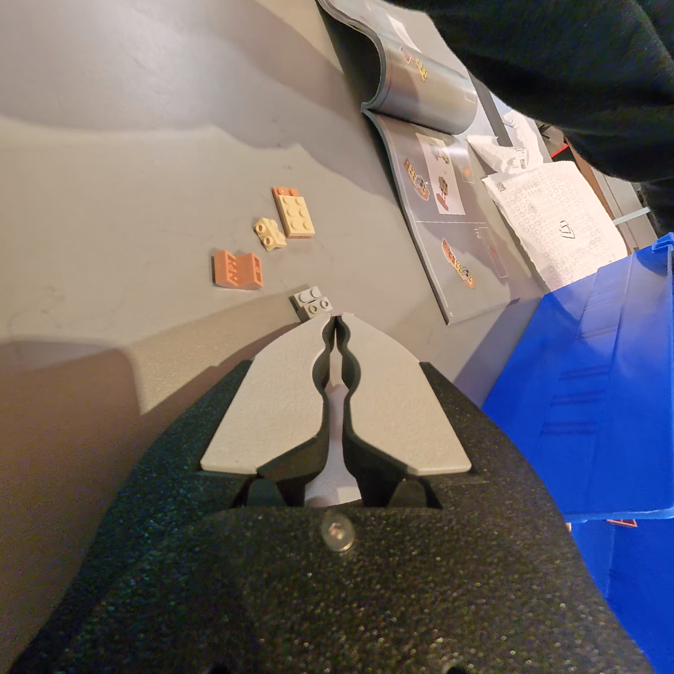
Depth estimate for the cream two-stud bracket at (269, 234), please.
15.3 cm.
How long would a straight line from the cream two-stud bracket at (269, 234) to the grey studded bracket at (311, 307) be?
4.6 cm.
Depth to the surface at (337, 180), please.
19.9 cm.
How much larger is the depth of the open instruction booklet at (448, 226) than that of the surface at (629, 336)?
8.8 cm.
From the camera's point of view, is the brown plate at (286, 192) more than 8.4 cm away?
Yes.
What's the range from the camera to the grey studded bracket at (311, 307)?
14.9 cm.
